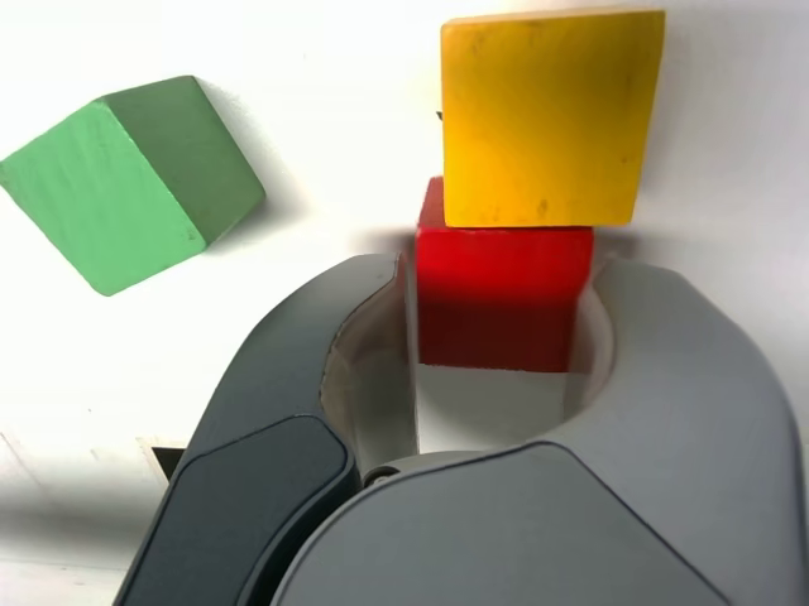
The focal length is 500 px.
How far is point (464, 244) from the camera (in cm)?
11.0
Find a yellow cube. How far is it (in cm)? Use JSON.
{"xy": [550, 120], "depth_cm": 9.6}
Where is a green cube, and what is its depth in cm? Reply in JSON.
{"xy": [125, 183], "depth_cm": 11.4}
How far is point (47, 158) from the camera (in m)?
0.113
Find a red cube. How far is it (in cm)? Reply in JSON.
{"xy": [503, 297], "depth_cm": 11.3}
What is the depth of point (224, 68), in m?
0.136
